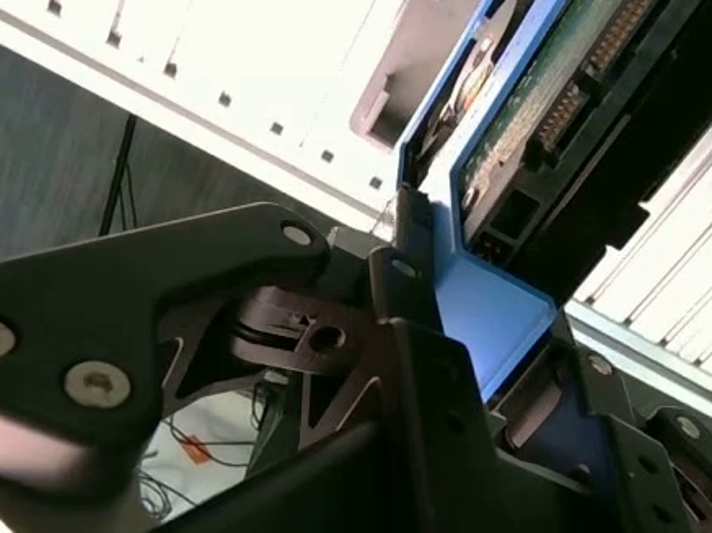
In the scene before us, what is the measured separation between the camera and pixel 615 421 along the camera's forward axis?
0.10 meters

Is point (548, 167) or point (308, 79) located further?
point (308, 79)

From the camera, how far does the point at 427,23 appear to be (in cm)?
41.6

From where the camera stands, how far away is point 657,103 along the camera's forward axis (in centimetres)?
11.1

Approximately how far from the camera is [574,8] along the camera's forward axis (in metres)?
0.13

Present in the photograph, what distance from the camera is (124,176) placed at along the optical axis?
52.24 inches

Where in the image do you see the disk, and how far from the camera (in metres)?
(553, 101), 0.119 metres

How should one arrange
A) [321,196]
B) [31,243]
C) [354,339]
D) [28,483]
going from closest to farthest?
[28,483] < [354,339] < [321,196] < [31,243]

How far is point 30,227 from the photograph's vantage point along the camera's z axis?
1.45 metres

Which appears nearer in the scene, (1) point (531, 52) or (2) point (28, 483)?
(2) point (28, 483)

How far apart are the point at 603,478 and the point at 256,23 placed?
1.338 ft

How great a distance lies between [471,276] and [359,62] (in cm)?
34.4

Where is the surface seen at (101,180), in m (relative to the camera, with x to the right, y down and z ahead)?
(-0.508, -0.172, 1.366)

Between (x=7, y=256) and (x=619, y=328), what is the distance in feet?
4.55

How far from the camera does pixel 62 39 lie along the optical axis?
18.00 inches

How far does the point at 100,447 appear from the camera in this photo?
66mm

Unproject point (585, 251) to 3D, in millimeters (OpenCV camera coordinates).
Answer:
(46, -3, 125)
